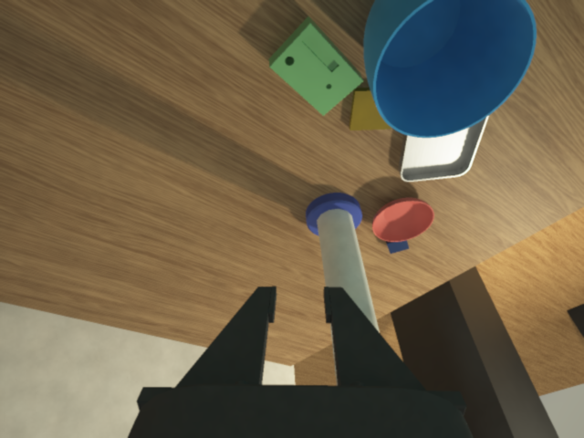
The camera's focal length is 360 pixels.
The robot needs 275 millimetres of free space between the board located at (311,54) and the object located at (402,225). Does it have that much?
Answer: nope
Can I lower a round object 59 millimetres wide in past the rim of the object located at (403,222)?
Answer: yep
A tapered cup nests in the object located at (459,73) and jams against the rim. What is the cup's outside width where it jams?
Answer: 127 millimetres
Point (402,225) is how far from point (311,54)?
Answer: 347 millimetres
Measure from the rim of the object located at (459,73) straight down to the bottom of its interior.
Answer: 112 millimetres
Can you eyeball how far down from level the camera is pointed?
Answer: 42°
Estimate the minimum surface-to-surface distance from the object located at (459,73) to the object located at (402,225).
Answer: 188 millimetres
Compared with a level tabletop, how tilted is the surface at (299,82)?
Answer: 0°
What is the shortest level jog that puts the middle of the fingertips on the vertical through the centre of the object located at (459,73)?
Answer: 143 millimetres
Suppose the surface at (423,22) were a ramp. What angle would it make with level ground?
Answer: 0°
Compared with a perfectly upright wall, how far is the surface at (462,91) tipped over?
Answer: 6°
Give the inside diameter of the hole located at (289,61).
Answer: 10 millimetres
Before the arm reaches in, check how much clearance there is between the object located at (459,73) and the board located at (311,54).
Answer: 17 millimetres
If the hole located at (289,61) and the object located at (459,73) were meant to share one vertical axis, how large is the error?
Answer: 135 millimetres
